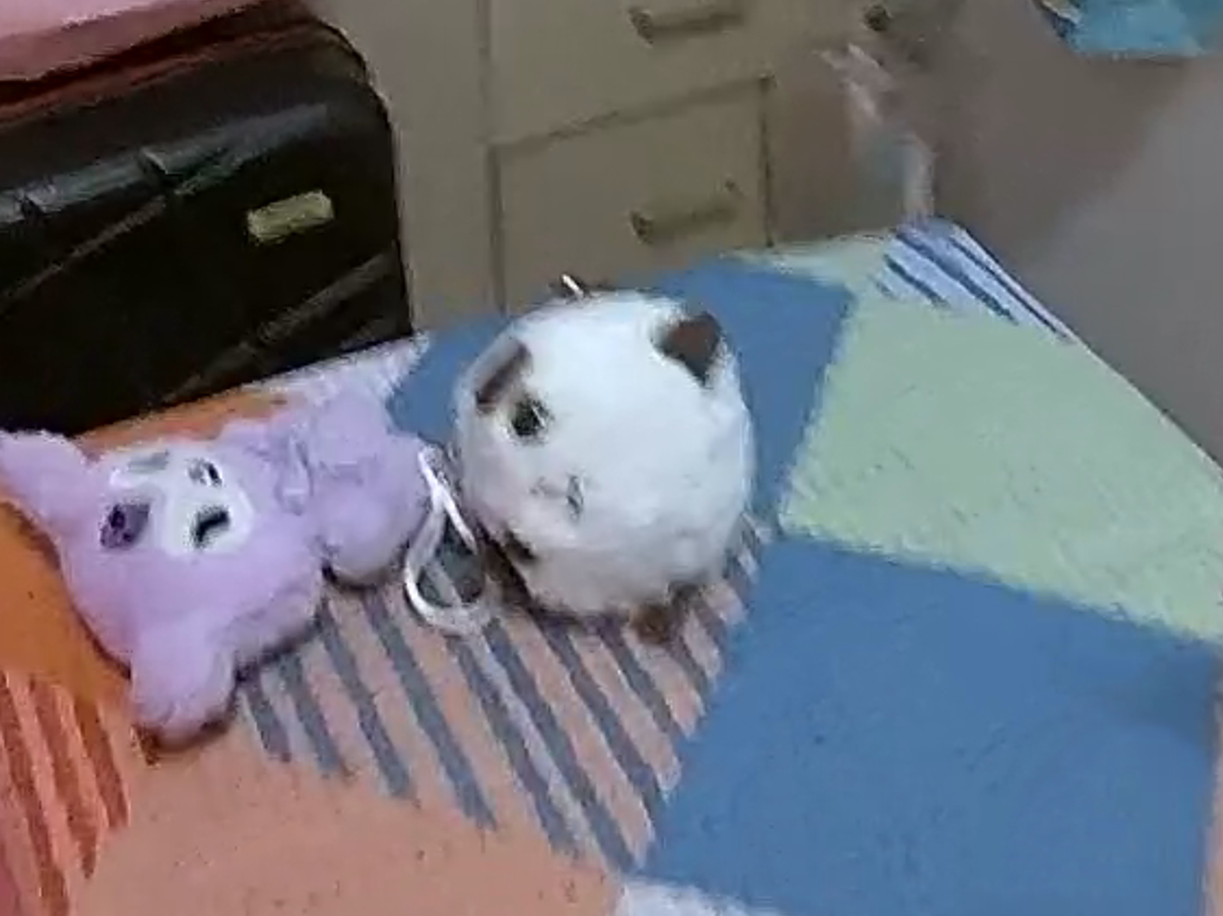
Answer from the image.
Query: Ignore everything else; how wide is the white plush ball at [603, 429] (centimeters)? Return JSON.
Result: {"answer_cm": 6.9}
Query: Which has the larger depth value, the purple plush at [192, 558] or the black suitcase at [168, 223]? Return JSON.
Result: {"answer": "black suitcase"}
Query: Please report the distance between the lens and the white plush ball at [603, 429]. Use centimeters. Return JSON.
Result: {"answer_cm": 34.9}
